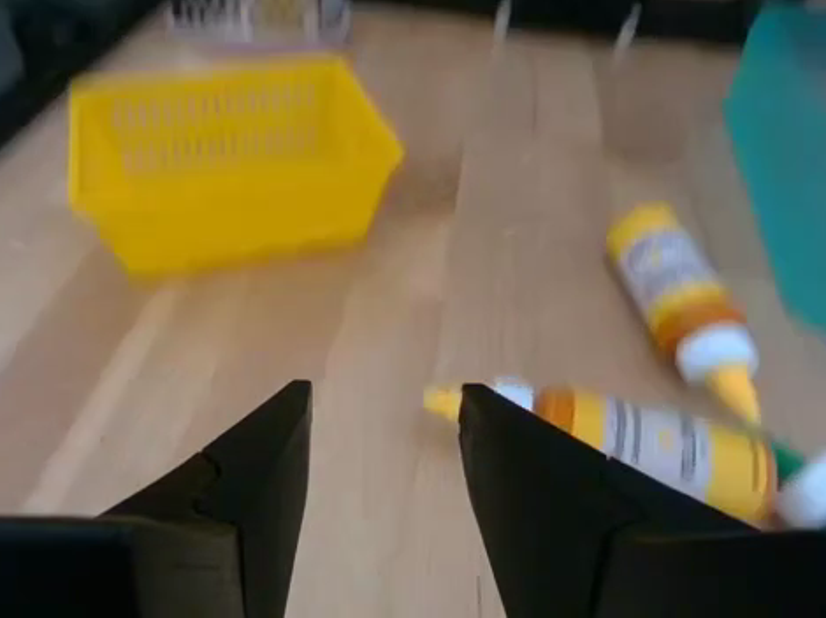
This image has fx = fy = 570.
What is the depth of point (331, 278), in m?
0.294
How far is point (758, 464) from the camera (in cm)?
19.2
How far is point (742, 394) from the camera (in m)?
0.226
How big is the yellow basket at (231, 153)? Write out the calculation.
Physical size ≈ 15.3 cm
Opposite edges: (69, 183), (403, 149)
Size in pixels = √((403 - 69)² + (183 - 149)²) = 336 px
